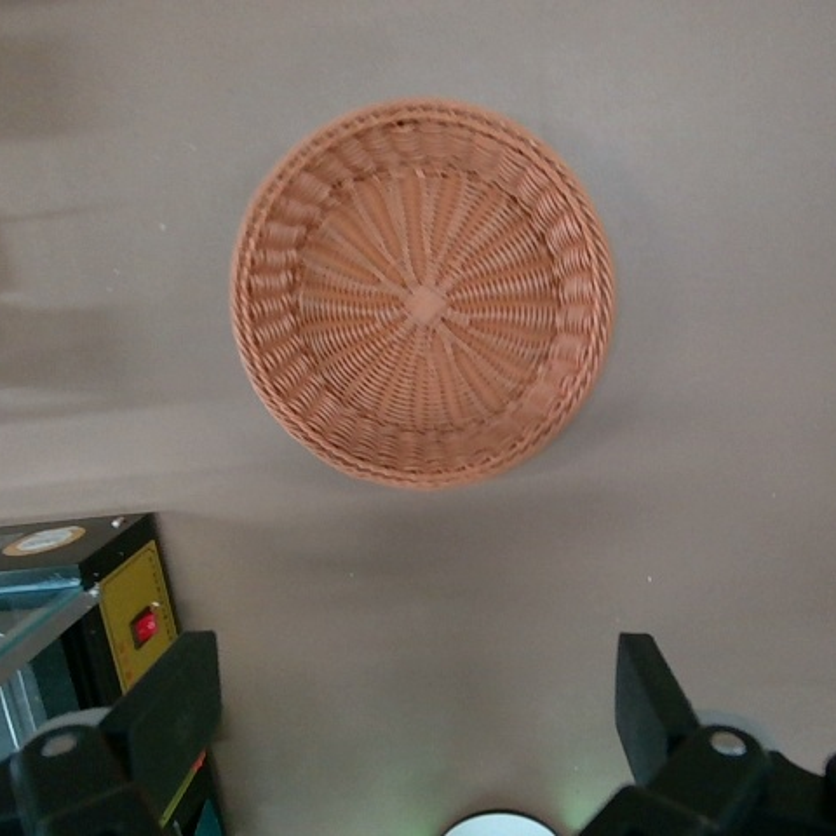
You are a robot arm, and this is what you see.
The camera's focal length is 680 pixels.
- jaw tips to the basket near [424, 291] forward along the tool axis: 41 cm.
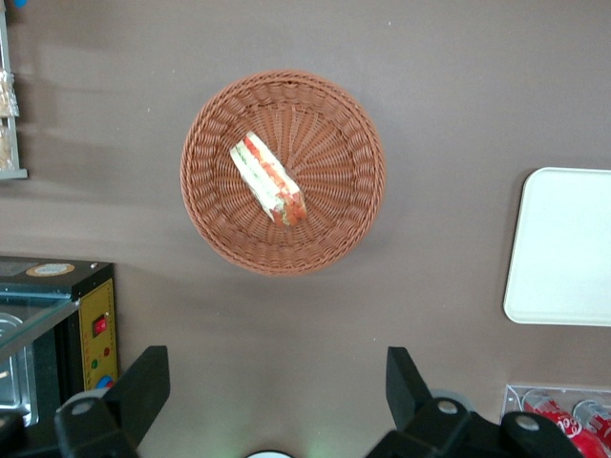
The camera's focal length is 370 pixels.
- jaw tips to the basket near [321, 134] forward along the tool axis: 43 cm.
